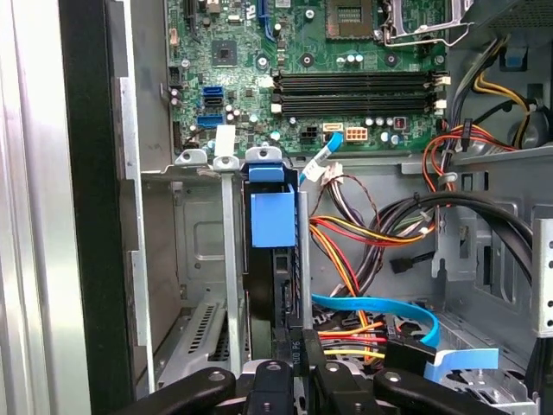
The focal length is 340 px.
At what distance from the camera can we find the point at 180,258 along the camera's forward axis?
31.8cm

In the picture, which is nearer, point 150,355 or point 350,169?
point 150,355

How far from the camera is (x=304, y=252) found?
177mm

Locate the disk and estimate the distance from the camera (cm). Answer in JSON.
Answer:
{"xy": [275, 251], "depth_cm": 17.1}

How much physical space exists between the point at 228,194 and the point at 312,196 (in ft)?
0.52

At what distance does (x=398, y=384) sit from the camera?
3.87 inches

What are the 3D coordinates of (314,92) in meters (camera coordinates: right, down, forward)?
(0.033, -0.104, 0.296)

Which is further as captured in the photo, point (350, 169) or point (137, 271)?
point (350, 169)

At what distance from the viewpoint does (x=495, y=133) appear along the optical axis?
1.052 ft

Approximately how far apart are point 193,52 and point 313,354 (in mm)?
268

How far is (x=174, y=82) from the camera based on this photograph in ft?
0.94

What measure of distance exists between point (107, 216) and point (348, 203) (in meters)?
0.20

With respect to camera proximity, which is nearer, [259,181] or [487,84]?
[259,181]

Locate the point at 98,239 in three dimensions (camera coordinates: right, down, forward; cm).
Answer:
(-7.7, 1.2, 14.7)

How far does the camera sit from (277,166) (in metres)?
0.16

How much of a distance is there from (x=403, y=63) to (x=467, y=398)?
286 mm

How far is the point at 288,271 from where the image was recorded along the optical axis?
174mm

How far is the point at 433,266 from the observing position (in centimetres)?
27.6
